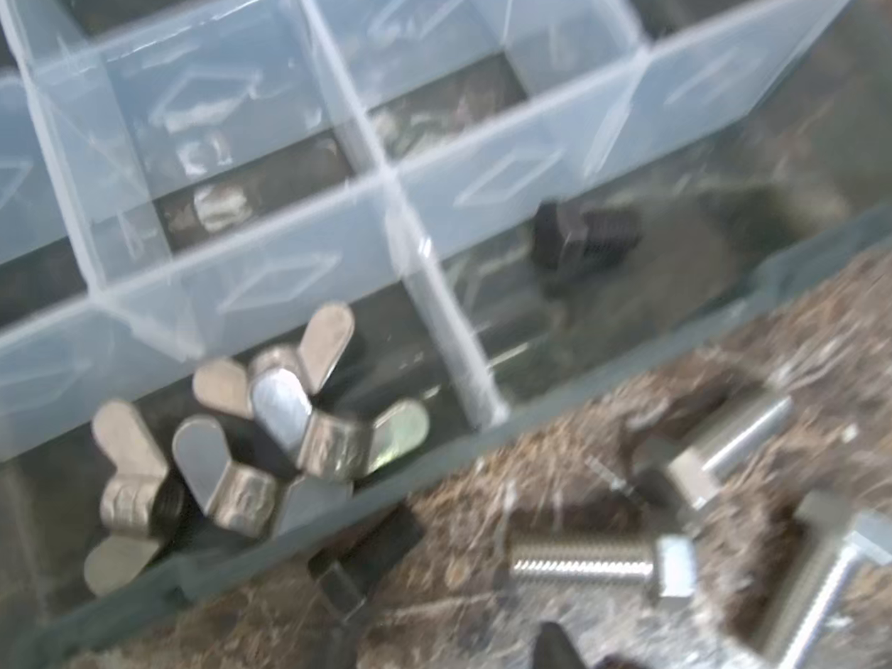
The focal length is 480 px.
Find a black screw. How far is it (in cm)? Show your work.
Pixel: (577, 235)
Edge pixels: (534, 235), (640, 237)
Span in pixels = √((640 - 534)² + (237 - 235)²) = 106 px
Actual span ≈ 3.5 cm
Depth = focal length · actual span / span in pixels = 480 · 3.5 / 106 = 15.8 cm
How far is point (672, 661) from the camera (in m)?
0.15
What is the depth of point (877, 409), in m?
0.16
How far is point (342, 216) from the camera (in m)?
0.12
